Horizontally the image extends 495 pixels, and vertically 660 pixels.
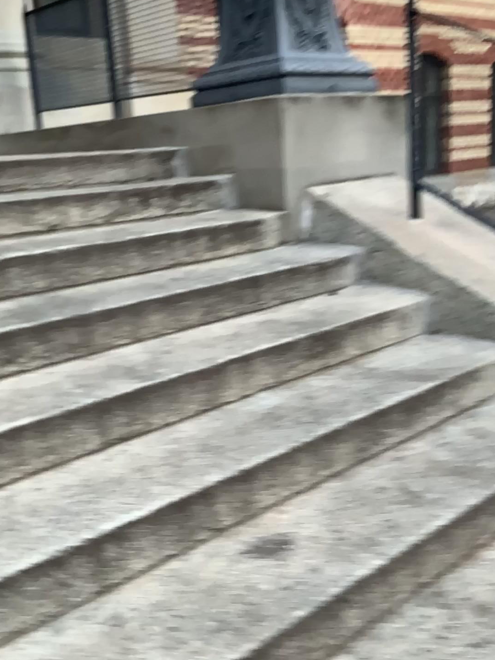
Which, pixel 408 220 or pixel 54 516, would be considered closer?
pixel 54 516

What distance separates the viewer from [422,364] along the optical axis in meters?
2.30

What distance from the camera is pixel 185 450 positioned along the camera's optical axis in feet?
5.94

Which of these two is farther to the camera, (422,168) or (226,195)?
(226,195)

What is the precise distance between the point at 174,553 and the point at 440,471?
2.48ft

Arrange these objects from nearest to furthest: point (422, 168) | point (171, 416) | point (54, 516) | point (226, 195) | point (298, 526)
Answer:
point (54, 516) → point (298, 526) → point (171, 416) → point (422, 168) → point (226, 195)

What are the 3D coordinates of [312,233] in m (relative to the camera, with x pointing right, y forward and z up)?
(0.26, 2.98, 0.39)

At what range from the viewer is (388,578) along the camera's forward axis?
64.4 inches

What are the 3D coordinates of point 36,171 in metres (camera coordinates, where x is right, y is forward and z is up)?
(-0.83, 2.88, 0.62)

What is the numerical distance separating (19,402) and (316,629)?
0.85m

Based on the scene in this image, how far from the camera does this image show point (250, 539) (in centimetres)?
165

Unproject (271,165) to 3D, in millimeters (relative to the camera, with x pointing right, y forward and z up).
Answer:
(98, 2987, 676)

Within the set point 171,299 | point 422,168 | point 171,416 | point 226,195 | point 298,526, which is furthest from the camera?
point 226,195

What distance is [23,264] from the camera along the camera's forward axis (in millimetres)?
2330

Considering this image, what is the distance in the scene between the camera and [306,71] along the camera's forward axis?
10.4 feet

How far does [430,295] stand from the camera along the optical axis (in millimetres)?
2606

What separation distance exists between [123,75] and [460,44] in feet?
7.44

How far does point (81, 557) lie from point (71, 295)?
91 cm

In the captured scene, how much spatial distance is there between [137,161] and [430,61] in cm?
127

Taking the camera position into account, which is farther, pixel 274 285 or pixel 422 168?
pixel 422 168

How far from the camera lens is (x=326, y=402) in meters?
2.09

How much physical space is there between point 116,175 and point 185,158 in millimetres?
411

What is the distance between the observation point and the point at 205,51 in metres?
3.77
